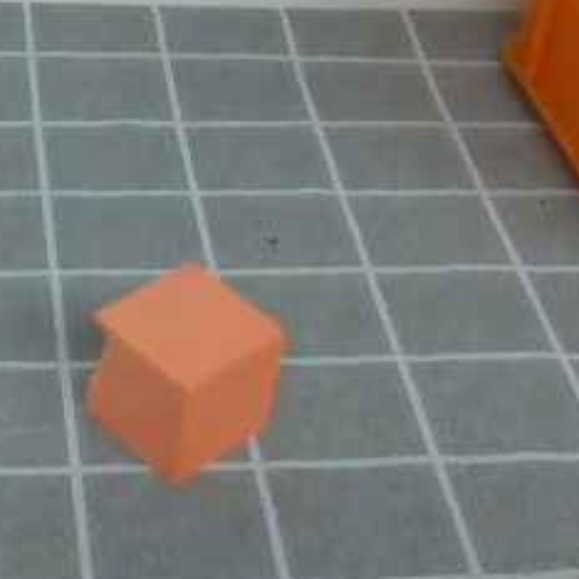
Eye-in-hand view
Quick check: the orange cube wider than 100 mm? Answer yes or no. no
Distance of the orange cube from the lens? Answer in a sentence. The depth is 377 mm.
